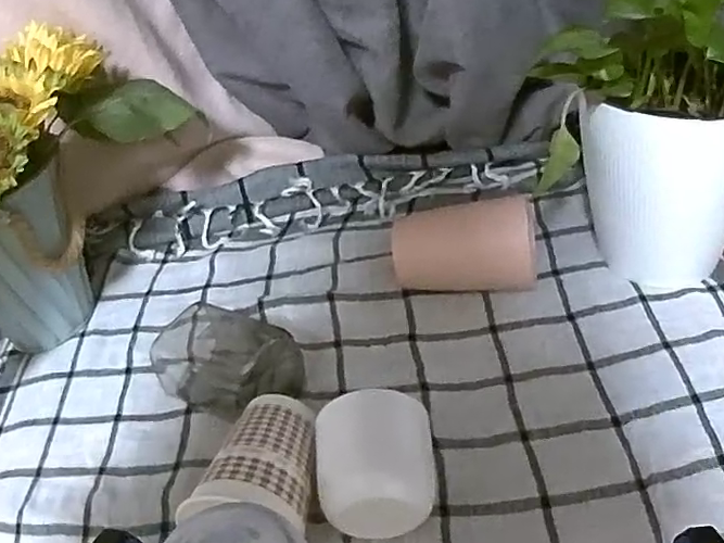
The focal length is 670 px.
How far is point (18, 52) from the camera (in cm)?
43.0
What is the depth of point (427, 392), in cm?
45.5
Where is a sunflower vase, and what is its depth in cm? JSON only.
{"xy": [23, 245], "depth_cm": 47.4}
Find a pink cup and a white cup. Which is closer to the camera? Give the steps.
Pink cup: pixel (462, 245), depth ~ 49.0 cm
White cup: pixel (376, 465), depth ~ 34.6 cm
Depths: 34.6 < 49.0
Closer to the camera: white cup
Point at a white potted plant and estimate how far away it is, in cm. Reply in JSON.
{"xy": [669, 169], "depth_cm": 42.0}
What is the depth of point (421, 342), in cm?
49.1
